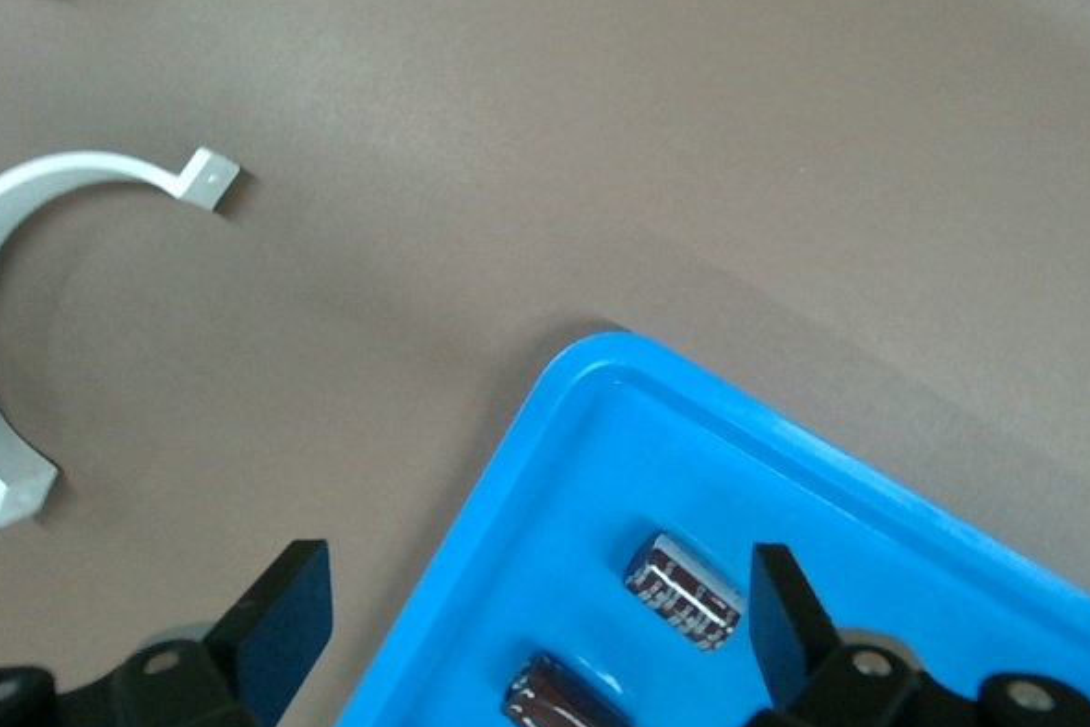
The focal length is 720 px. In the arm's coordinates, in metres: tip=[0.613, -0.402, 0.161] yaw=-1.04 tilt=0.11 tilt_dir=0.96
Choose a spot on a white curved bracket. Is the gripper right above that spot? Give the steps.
White curved bracket: pixel (23, 473)
Going straight down, the gripper lands at: (579, 449)
Error right in the picture ≈ -0.261 m
Error up in the picture ≈ -0.007 m
Picture right, in the arm's axes = (cos(yaw), sin(yaw)) = (cos(-1.04), sin(-1.04)) = (0.506, -0.862)
Picture up, in the arm's axes = (-sin(yaw), cos(yaw)) = (0.862, 0.506)
Move = error right · picture right + error up · picture up = -0.261 · (0.506, -0.862) + (-0.007) · (0.862, 0.506) = (-0.138, 0.221) m
New position = tip + move = (0.613, -0.402) + (-0.138, 0.221) = (0.475, -0.181) m
Distance to move = √((-0.138)² + 0.221²) = 0.261 m
Lined up (within 0.02 m)? 0.261 ≥ 0.02, so no
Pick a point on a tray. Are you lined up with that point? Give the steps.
Tray: pixel (629, 445)
Going straight down, the gripper lands at: (579, 449)
Error right in the picture ≈ 0.023 m
Error up in the picture ≈ 0.002 m
Picture right, in the arm's axes = (cos(yaw), sin(yaw)) = (cos(-1.04), sin(-1.04)) = (0.506, -0.862)
Picture up, in the arm's axes = (-sin(yaw), cos(yaw)) = (0.862, 0.506)
Move = error right · picture right + error up · picture up = 0.023 · (0.506, -0.862) + 0.002 · (0.862, 0.506) = (0.013, -0.019) m
New position = tip + move = (0.613, -0.402) + (0.013, -0.019) = (0.626, -0.421) m
Distance to move = √(0.013² + (-0.019)²) = 0.023 m
Lined up (within 0.02 m)? 0.023 ≥ 0.02, so no
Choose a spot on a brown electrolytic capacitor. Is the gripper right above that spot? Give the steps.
Brown electrolytic capacitor: pixel (666, 578)
Going straight down, the gripper lands at: (579, 449)
Error right in the picture ≈ 0.037 m
Error up in the picture ≈ -0.050 m
Picture right, in the arm's axes = (cos(yaw), sin(yaw)) = (cos(-1.04), sin(-1.04)) = (0.506, -0.862)
Picture up, in the arm's axes = (-sin(yaw), cos(yaw)) = (0.862, 0.506)
Move = error right · picture right + error up · picture up = 0.037 · (0.506, -0.862) + (-0.050) · (0.862, 0.506) = (-0.024, -0.057) m
New position = tip + move = (0.613, -0.402) + (-0.024, -0.057) = (0.589, -0.459) m
Distance to move = √((-0.024)² + (-0.057)²) = 0.062 m
Lined up (within 0.02 m)? 0.062 ≥ 0.02, so no
